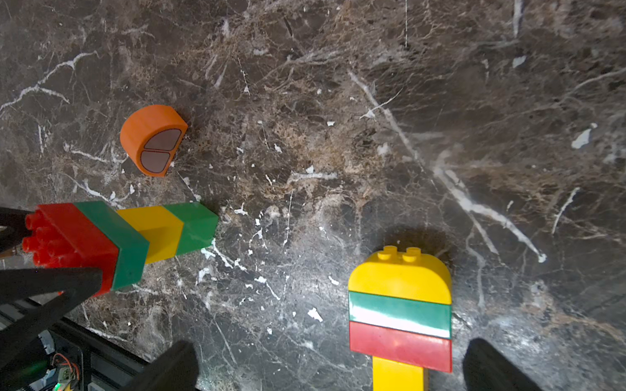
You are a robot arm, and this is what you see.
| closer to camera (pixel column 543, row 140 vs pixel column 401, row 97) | pixel column 543, row 140 |
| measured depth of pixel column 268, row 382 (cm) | 26.4 |
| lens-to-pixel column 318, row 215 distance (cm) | 22.9 |
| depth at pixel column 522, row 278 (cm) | 16.5 |
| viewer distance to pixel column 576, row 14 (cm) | 14.6 |
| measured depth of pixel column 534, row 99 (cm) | 15.8 |
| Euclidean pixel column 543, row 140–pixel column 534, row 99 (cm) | 2.3 |
